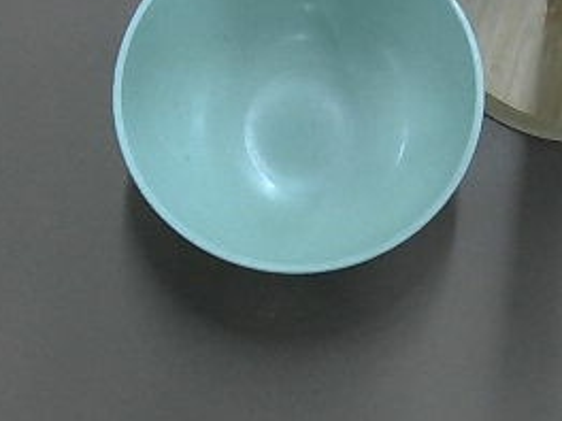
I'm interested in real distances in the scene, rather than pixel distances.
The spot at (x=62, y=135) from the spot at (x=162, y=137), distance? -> Close to 6 centimeters.
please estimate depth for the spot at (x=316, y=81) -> Approximately 40 centimeters.
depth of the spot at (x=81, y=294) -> It's roughly 41 centimeters from the lens.
